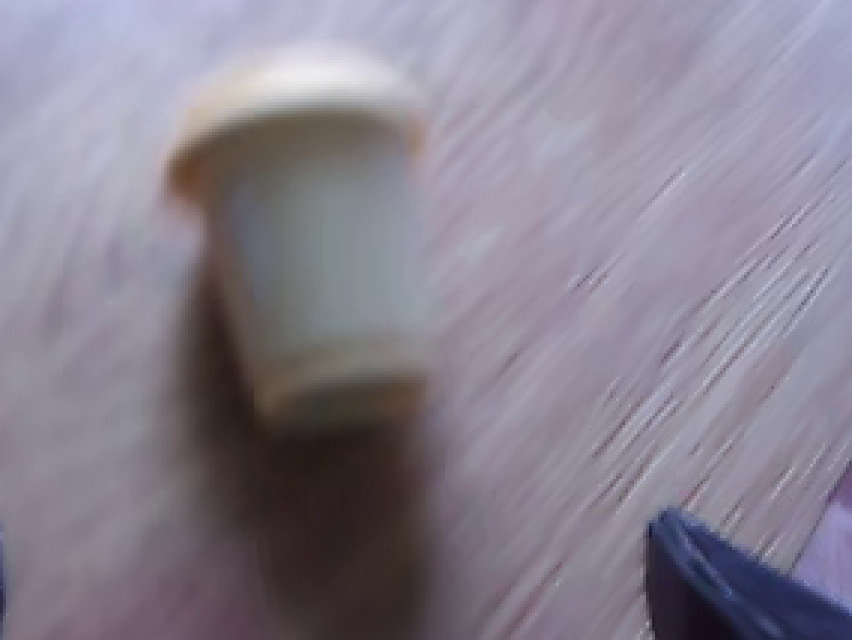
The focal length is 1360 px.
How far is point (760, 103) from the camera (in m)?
0.236
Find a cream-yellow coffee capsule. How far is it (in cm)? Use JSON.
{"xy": [297, 145], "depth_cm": 17.4}
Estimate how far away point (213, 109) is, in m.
0.179
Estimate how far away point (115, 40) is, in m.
0.224
